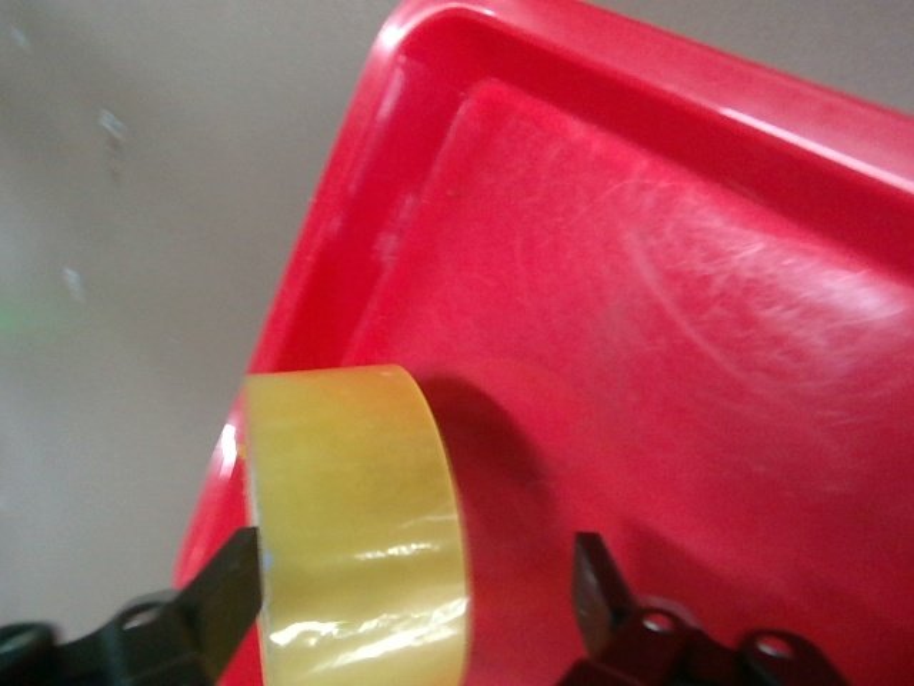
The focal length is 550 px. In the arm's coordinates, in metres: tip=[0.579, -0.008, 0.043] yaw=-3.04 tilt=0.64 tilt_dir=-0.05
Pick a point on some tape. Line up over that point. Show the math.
Tape: pixel (359, 500)
Where the gripper would land: (424, 546)
Error right in the picture ≈ -0.005 m
Error up in the picture ≈ 0.019 m
Picture right, in the arm's axes = (cos(yaw), sin(yaw)) = (cos(-3.04), sin(-3.04)) = (-0.995, -0.101)
Picture up, in the arm's axes = (-sin(yaw), cos(yaw)) = (0.101, -0.995)
Move = error right × picture right + error up × picture up = -0.005 × (-0.995, -0.101) + 0.019 × (0.101, -0.995) = (0.007, -0.018) m
New position = tip + move = (0.579, -0.008) + (0.007, -0.018) = (0.586, -0.026) m
Distance to move = √(0.007² + (-0.018)²) = 0.019 m
Lined up already (within 0.02 m)? 0.019 < 0.02, so yes
